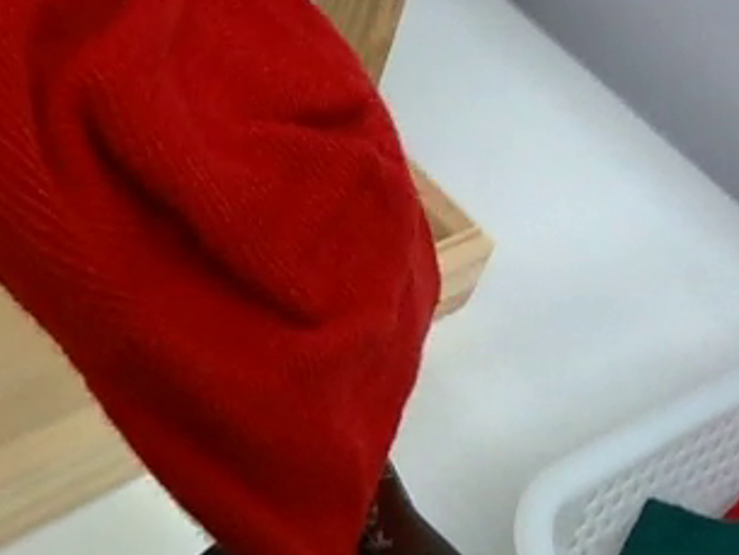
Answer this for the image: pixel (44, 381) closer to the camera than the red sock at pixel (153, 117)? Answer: nope
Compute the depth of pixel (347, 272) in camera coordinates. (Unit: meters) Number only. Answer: 0.098
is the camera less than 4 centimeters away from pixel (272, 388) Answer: nope
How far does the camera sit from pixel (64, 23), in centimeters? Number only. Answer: 7.9
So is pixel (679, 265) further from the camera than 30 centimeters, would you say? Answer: yep
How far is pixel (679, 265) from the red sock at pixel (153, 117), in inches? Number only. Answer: 22.1
